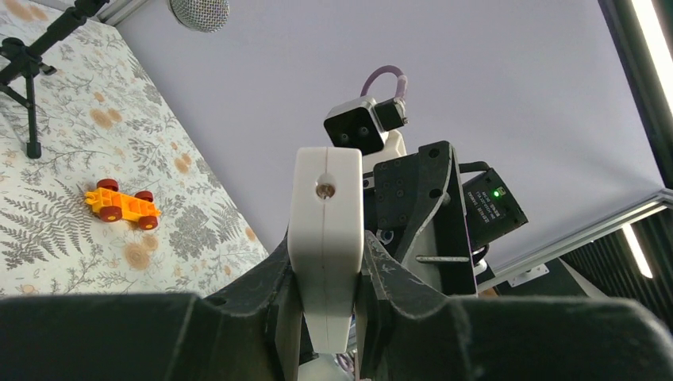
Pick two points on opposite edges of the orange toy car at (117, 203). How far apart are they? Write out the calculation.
Physical span ≈ 10.6 cm
Edge pixels: (86, 193), (157, 216)
Apparent span = √((157 - 86)² + (216 - 193)²) = 75 px
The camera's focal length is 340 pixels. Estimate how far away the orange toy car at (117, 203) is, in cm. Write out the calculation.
Depth = focal length × physical span / apparent span = 340 × 10.6 / 75 = 48.1 cm
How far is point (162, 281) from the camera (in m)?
0.534
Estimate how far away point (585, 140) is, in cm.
79.6
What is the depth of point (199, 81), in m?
0.836
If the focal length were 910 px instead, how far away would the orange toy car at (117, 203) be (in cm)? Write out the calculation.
Depth = focal length × physical span / apparent span = 910 × 10.6 / 75 = 128.6 cm
